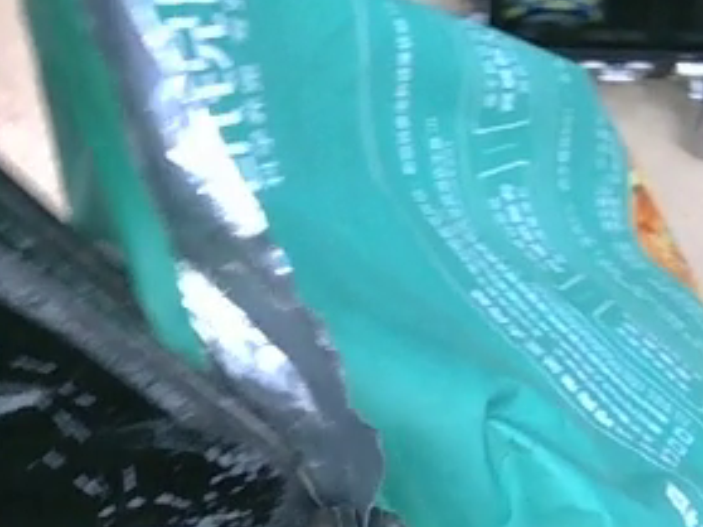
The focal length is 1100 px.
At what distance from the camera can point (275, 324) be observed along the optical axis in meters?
0.133

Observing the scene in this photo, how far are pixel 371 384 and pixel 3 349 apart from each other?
0.156ft

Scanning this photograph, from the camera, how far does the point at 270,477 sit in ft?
0.437

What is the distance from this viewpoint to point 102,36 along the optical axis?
0.417ft

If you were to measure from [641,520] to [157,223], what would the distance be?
84 mm

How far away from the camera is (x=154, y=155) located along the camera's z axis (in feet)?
0.420

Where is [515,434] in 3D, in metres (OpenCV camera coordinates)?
(0.023, 0.024, 0.150)

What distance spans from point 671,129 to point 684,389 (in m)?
0.303

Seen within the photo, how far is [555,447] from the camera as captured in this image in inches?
6.09

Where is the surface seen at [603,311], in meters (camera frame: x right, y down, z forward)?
(0.051, 0.010, 0.220)

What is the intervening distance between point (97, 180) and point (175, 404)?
29 millimetres

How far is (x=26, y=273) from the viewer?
4.40 inches

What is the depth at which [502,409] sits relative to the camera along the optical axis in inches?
5.96

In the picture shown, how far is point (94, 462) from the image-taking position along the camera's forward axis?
124 mm

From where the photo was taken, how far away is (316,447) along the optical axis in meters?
0.135

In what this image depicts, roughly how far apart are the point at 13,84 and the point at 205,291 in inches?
14.97

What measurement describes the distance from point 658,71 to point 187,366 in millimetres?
385

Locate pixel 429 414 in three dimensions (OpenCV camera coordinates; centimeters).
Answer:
(1.0, 2.0, 14.3)
